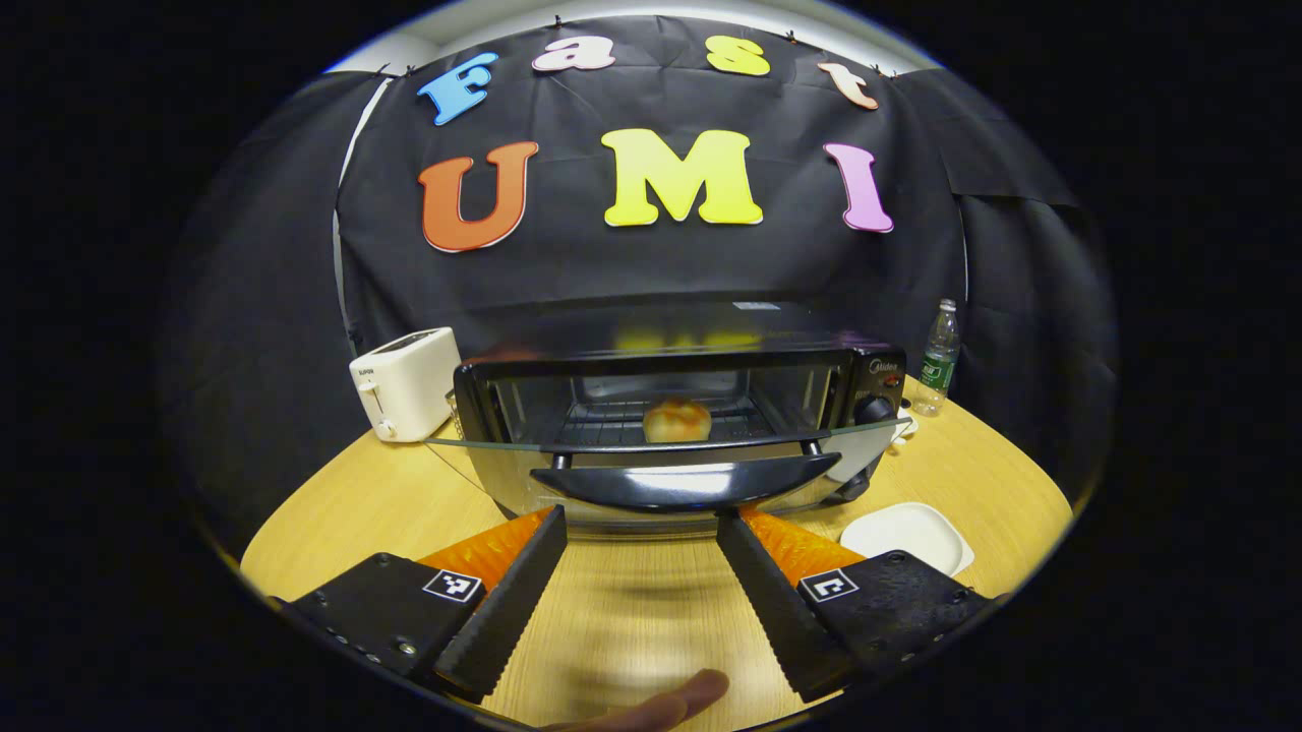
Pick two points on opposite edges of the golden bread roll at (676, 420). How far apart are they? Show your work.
Real span ~ 6.2 cm
Edges: (643, 420), (711, 420)
Span in pixels = 711 - 643 = 68 px
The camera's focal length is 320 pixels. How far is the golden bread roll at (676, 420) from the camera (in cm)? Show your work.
Depth = focal length * real span / span in pixels = 320 * 6.2 / 68 = 29.2 cm
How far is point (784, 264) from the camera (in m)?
0.584
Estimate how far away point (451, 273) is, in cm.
57.8
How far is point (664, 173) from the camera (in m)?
0.539
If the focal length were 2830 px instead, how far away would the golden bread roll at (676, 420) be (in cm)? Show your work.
Depth = focal length * real span / span in pixels = 2830 * 6.2 / 68 = 258.0 cm
